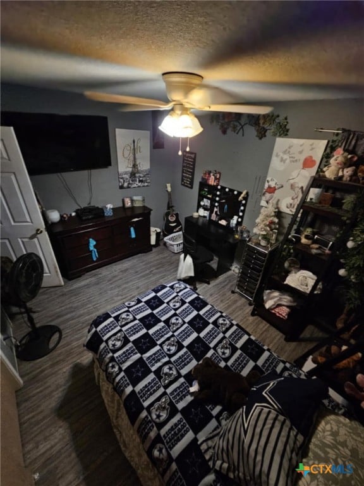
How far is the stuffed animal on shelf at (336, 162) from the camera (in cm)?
175.5
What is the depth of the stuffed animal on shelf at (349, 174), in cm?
170.2
